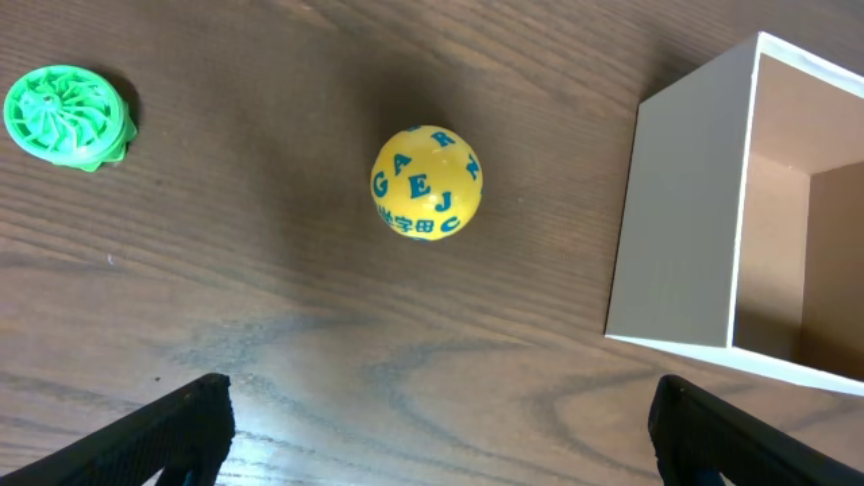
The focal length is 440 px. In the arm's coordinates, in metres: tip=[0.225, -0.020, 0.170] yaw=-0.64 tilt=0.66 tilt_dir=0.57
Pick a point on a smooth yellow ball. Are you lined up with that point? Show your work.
Smooth yellow ball: at (427, 174)
Going straight down, the gripper lands at: (351, 342)
Gap right in the image ~ 0.029 m
Gap up in the image ~ 0.090 m
Image right, in the arm's axes = (cos(yaw), sin(yaw)) = (cos(-0.64), sin(-0.64)) = (0.802, -0.597)
Image up, in the arm's axes = (-sin(yaw), cos(yaw)) = (0.597, 0.802)
Move = gap right * image right + gap up * image up = 0.029 * (0.802, -0.597) + 0.090 * (0.597, 0.802) = (0.077, 0.055) m
Target = tip + move = (0.225, -0.020) + (0.077, 0.055) = (0.302, 0.035) m
Length of the move = sqrt(0.077**2 + 0.055**2) = 0.095 m
Lined up (within 0.02 m)? 0.095 >= 0.02, so no
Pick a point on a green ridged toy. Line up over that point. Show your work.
Green ridged toy: at (68, 120)
Going straight down, the gripper lands at: (351, 342)
Gap right in the image ~ -0.152 m
Gap up in the image ~ 0.114 m
Image right, in the arm's axes = (cos(yaw), sin(yaw)) = (cos(-0.64), sin(-0.64)) = (0.802, -0.597)
Image up, in the arm's axes = (-sin(yaw), cos(yaw)) = (0.597, 0.802)
Move = gap right * image right + gap up * image up = -0.152 * (0.802, -0.597) + 0.114 * (0.597, 0.802) = (-0.054, 0.182) m
Target = tip + move = (0.225, -0.020) + (-0.054, 0.182) = (0.171, 0.162) m
Length of the move = sqrt((-0.054)**2 + 0.182**2) = 0.190 m
Already lined up (within 0.02 m)? 0.190 >= 0.02, so no
